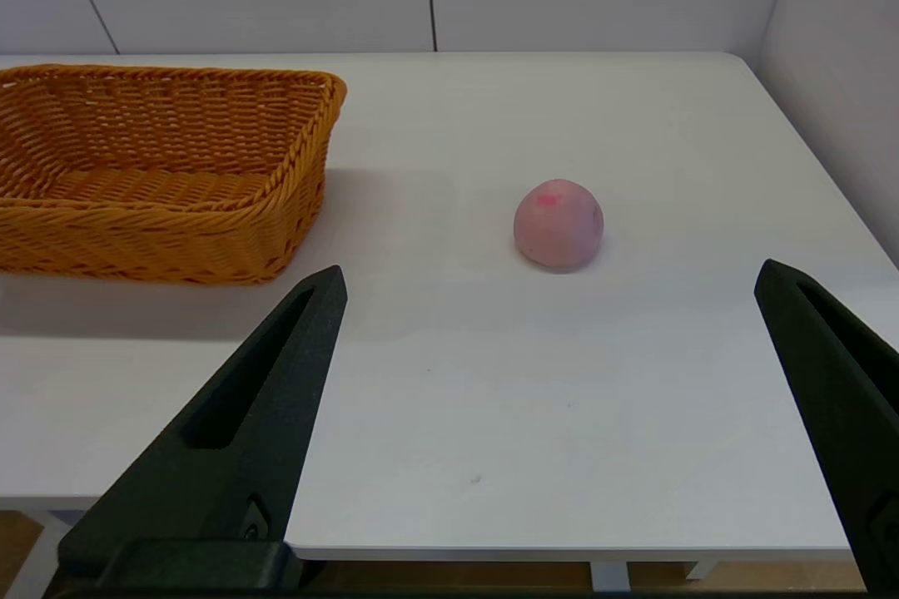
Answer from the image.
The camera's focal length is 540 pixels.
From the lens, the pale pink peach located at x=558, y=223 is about 14.1 inches away.
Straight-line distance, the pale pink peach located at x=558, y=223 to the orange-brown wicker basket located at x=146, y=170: 14.7 inches.
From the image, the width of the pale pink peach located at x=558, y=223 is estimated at 2.4 inches.
